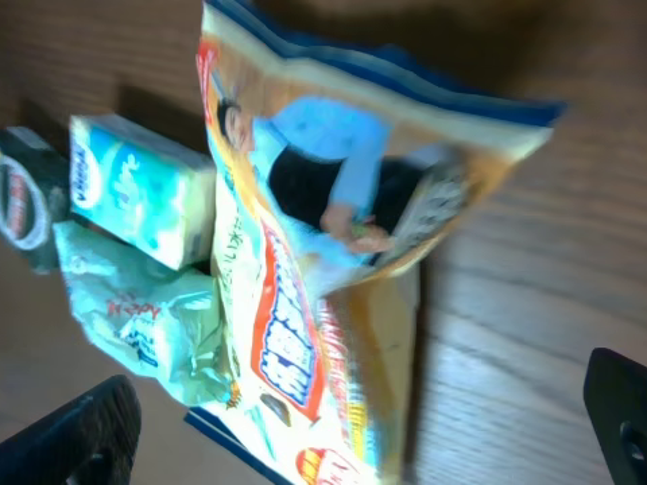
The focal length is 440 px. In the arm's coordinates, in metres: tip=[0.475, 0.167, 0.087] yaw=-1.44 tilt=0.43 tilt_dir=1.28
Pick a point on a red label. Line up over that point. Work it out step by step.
Red label: pixel (285, 357)
Where the gripper would land: (439, 271)
Error right in the picture ≈ -0.057 m
Error up in the picture ≈ -0.038 m
Picture right, in the arm's axes = (cos(yaw), sin(yaw)) = (cos(-1.44), sin(-1.44)) = (0.130, -0.991)
Picture up, in the arm's axes = (-sin(yaw), cos(yaw)) = (0.991, 0.130)
Move = error right × picture right + error up × picture up = -0.057 × (0.130, -0.991) + (-0.038) × (0.991, 0.130) = (-0.045, 0.052) m
Goal = tip + move = (0.475, 0.167) + (-0.045, 0.052) = (0.430, 0.219) m
Distance to move = √((-0.045)² + 0.052²) = 0.069 m
Lined up to begin with (within 0.02 m)? 0.069 ≥ 0.02, so no
